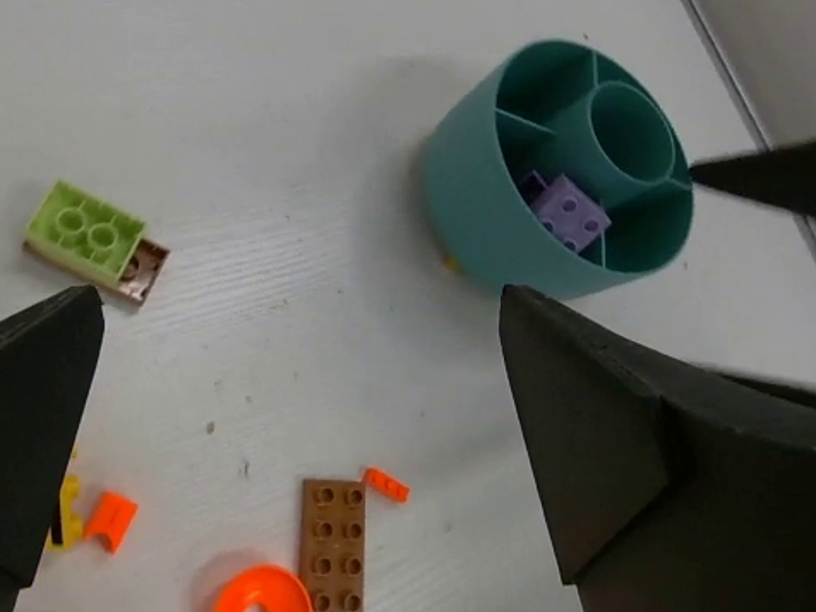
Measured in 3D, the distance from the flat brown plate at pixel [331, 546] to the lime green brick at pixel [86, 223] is 19.8 centimetres.
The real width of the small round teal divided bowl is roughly 14.7 centimetres.
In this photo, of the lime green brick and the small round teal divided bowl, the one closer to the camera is the lime green brick.
